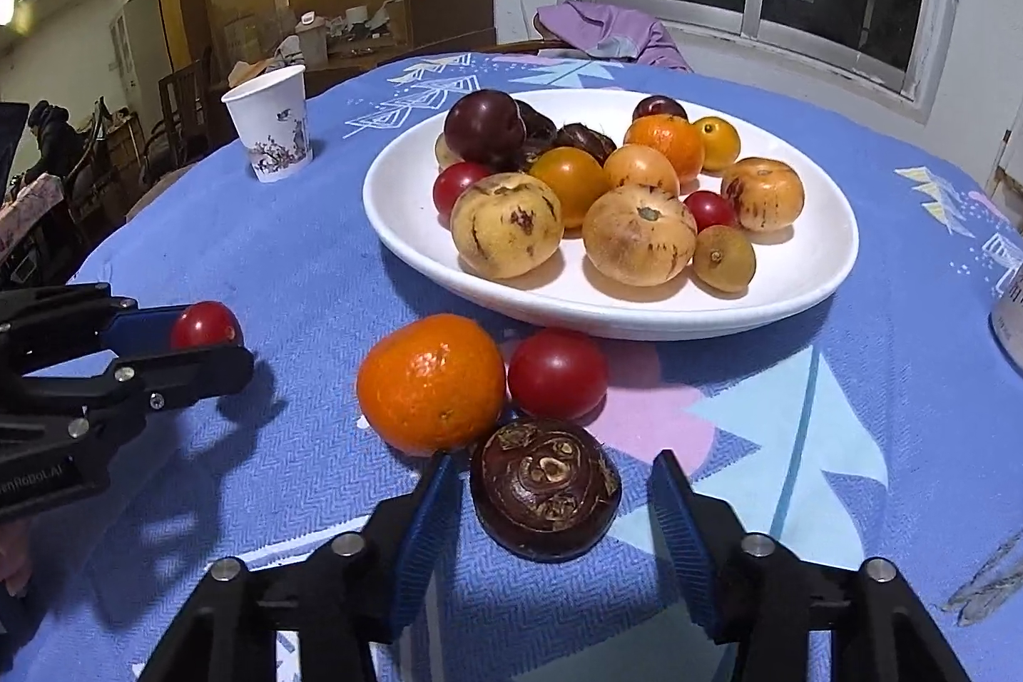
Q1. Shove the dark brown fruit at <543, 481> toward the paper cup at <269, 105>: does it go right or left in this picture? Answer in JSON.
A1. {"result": "left"}

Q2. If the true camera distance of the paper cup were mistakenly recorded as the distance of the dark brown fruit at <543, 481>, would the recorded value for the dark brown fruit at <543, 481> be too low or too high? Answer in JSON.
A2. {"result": "too high"}

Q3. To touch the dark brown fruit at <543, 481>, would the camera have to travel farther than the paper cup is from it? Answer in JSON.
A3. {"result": "no"}

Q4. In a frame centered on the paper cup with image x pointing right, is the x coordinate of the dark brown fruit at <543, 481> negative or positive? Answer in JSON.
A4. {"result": "positive"}

